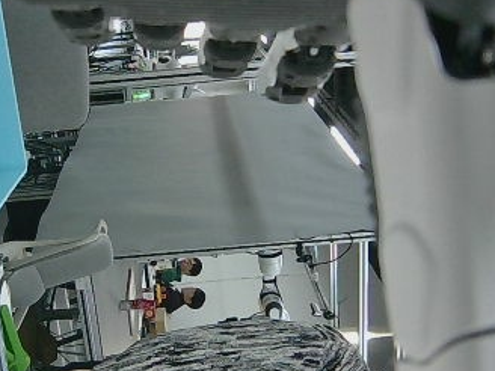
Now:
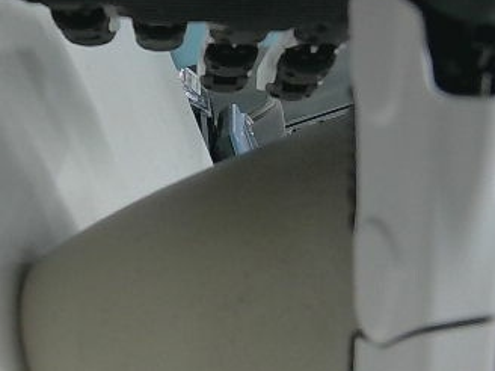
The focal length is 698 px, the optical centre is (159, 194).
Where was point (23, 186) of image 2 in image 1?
out of view
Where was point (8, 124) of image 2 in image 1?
out of view
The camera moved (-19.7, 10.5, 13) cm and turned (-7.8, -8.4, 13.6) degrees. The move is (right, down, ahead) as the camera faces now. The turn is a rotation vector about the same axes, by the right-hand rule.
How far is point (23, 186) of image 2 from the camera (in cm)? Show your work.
Match in image 1: out of view, so can't triangulate
Estimated depth ≈ 21.1 cm
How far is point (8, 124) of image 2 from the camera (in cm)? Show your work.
Match in image 1: out of view, so can't triangulate
Estimated depth ≈ 21.5 cm
